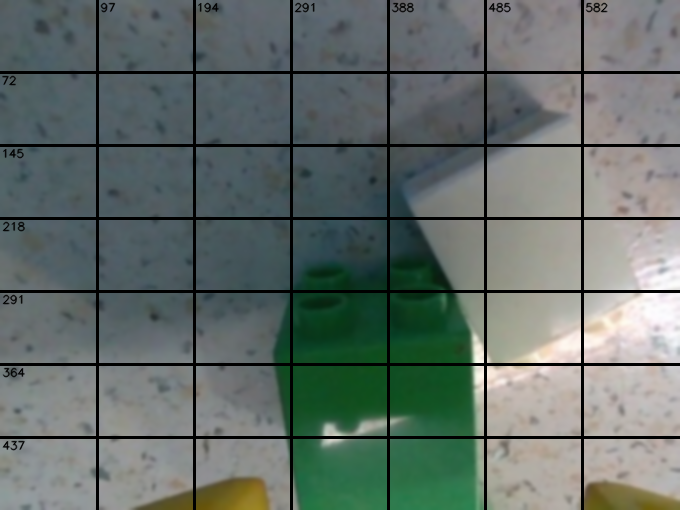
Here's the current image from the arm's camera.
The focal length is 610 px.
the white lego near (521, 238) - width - 1.2 inches
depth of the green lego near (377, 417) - 3.9 inches
